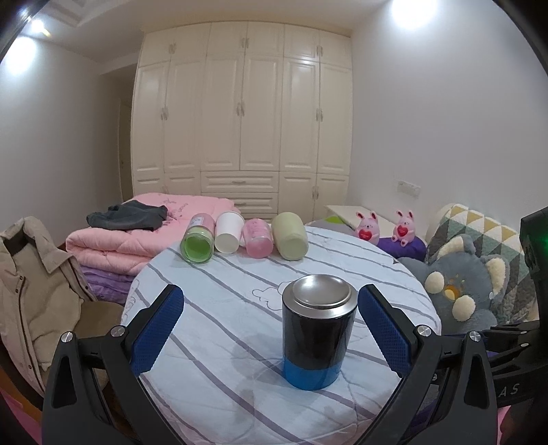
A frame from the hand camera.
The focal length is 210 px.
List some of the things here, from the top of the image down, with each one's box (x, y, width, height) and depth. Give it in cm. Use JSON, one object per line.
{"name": "white wardrobe", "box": [131, 22, 221, 201], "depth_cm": 187.4}
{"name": "pink quilt", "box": [66, 193, 172, 83], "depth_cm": 82.4}
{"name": "dark gray clothing", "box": [87, 200, 80, 31], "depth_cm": 95.9}
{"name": "pink bunny toy", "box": [391, 210, 24, 37], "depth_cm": 83.4}
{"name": "white cup", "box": [215, 211, 30, 42], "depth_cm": 45.3}
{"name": "pink bunny toy", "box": [355, 212, 25, 33], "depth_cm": 78.6}
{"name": "pale green cup", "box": [271, 212, 37, 48], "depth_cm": 41.2}
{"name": "green plastic jar", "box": [180, 213, 35, 51], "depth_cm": 39.7}
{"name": "pink plastic jar", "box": [243, 218, 31, 41], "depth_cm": 41.9}
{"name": "black and blue canister", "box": [282, 275, 75, 116], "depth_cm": 14.1}

